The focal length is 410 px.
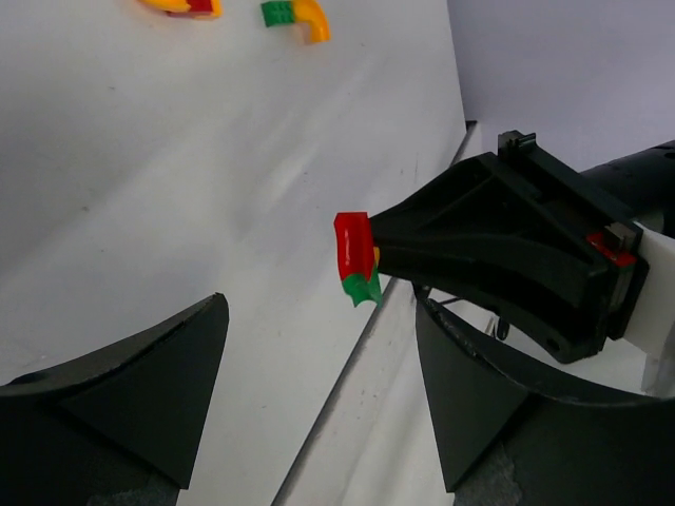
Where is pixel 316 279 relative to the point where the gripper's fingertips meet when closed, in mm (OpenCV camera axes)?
(-12, 4, 229)

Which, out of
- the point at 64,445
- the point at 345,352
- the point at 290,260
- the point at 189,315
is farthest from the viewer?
the point at 345,352

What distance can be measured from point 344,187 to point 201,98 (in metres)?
0.177

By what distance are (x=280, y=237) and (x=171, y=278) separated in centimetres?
10.3

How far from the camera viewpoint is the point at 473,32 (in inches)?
25.63

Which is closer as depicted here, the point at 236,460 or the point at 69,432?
the point at 69,432

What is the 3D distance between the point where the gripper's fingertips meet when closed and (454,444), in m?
0.065

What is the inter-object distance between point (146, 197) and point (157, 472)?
173 mm

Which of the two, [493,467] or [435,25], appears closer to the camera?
[493,467]

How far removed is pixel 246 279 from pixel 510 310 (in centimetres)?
18.2

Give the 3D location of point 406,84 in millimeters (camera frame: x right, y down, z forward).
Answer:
(87, -210, 506)

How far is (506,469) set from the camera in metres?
0.072

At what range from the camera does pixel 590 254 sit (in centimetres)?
16.0

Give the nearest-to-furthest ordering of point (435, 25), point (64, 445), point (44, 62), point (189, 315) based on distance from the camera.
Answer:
point (64, 445), point (189, 315), point (44, 62), point (435, 25)

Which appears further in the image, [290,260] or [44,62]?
[290,260]

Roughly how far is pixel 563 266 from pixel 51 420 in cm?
16.9

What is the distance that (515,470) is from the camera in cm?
6.9

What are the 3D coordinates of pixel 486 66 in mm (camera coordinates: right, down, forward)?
(250, -313, 679)

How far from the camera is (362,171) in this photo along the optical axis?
0.433 metres

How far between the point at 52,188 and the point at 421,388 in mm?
567

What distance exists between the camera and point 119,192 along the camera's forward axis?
219mm

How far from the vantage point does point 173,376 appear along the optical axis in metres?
0.104

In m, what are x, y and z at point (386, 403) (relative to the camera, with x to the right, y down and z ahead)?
(0.065, 0.189, 0.527)

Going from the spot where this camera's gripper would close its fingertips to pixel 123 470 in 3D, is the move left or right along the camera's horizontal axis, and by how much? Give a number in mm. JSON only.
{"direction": "left", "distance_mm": 36}

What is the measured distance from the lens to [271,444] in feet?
1.117

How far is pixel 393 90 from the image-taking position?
48.0 centimetres

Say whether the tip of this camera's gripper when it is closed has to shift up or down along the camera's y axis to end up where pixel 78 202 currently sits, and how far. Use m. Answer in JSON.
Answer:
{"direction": "up", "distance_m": 0.044}
